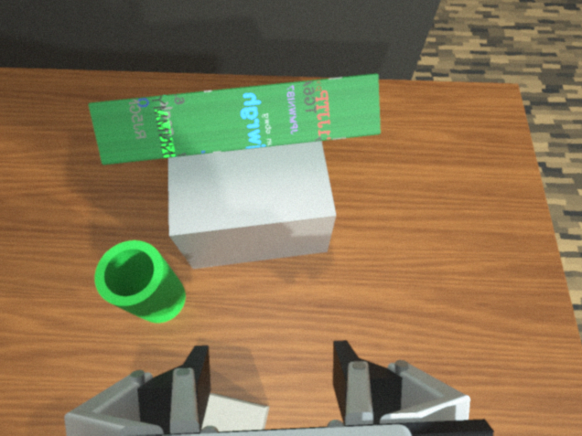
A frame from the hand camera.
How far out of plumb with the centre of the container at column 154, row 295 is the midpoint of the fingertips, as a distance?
79 mm

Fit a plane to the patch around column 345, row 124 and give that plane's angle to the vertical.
50 degrees

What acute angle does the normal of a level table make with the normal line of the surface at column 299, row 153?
0 degrees

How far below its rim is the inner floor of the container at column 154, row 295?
48 mm

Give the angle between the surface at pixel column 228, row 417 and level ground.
0 degrees

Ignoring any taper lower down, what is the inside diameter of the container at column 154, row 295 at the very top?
23 mm

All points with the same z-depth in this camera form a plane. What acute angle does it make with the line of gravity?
66 degrees

